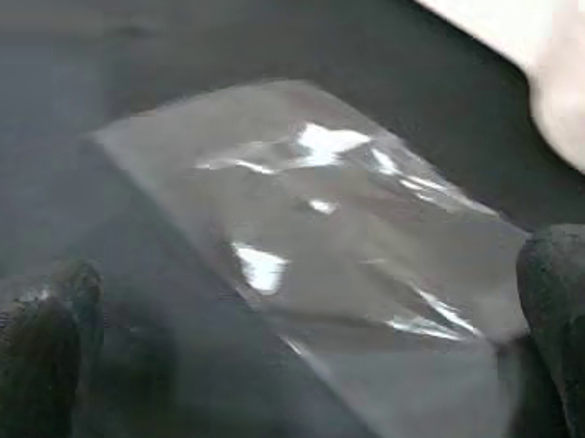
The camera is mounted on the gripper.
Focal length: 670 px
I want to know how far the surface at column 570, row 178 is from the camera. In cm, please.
The surface at column 570, row 178 sits about 15 cm away.
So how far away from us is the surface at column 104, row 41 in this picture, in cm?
Roughly 17 cm from the viewpoint.
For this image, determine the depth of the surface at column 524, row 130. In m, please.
About 0.16 m from the camera.
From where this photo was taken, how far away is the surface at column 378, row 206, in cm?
Estimated at 13 cm.
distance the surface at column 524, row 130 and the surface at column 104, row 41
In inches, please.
I'd say 4 in.
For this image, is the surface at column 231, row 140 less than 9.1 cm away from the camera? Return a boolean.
False
